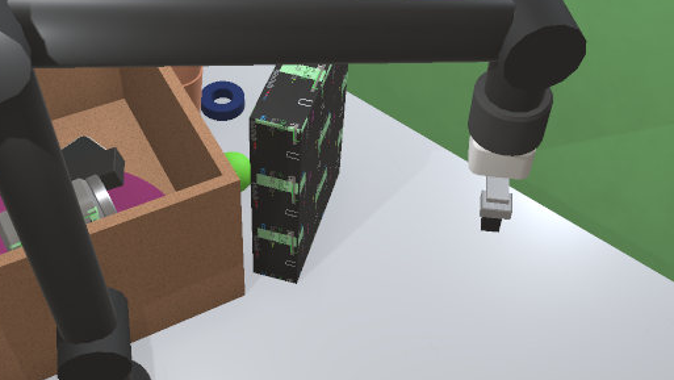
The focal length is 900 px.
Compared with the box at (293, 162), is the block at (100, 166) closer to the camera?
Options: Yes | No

No

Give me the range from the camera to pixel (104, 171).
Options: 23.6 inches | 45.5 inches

45.5 inches

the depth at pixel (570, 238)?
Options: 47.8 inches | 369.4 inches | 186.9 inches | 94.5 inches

47.8 inches

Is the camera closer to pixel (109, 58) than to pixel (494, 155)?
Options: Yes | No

Yes

